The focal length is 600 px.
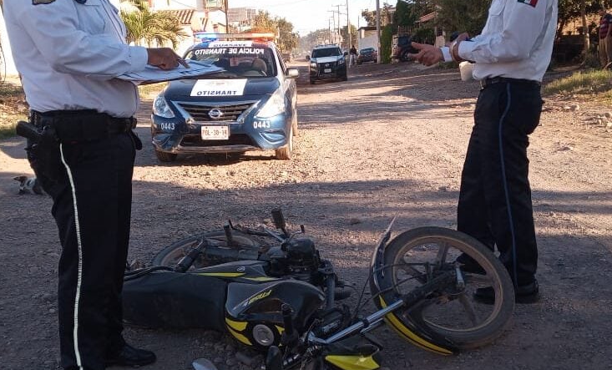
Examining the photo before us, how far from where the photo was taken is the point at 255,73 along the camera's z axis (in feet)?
27.1

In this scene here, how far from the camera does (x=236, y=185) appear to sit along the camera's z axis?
21.1 feet

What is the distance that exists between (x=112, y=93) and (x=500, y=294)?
6.45 ft

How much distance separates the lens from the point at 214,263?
129 inches

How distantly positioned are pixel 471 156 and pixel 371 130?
6.83 metres

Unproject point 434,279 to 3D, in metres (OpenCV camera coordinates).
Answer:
(0.57, 0.42, 2.73)

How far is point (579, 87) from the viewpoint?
13157mm

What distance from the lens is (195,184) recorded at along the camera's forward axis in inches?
256

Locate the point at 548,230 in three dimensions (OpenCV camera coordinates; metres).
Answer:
(1.76, 0.33, 4.45)

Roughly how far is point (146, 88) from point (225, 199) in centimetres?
1424

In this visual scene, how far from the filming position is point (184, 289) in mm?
2937

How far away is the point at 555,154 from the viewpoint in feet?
23.7

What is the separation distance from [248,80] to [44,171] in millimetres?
5682

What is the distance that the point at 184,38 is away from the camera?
34.5m

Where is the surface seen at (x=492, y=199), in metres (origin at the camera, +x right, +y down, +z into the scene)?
(0.98, 0.07, 3.21)

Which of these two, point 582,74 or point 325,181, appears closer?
point 325,181

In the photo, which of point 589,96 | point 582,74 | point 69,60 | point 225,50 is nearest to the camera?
point 69,60

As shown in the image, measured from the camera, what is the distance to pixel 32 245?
4448 mm

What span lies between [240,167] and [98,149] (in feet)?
16.4

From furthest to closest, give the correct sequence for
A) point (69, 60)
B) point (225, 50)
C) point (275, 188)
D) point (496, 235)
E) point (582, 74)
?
point (582, 74) → point (225, 50) → point (275, 188) → point (496, 235) → point (69, 60)

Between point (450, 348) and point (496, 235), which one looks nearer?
point (450, 348)

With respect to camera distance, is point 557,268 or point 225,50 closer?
point 557,268

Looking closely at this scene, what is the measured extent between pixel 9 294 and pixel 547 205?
410cm
